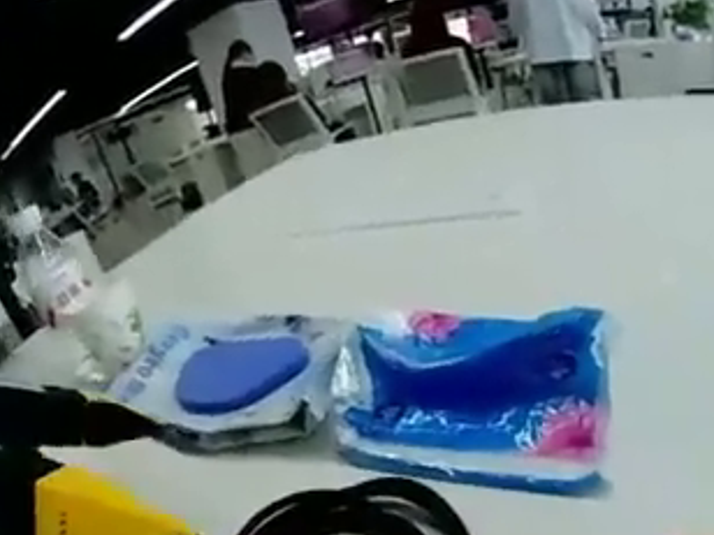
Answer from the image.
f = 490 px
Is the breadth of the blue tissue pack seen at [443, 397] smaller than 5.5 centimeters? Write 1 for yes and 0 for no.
0
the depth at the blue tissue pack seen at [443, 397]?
23.4 centimeters or so.
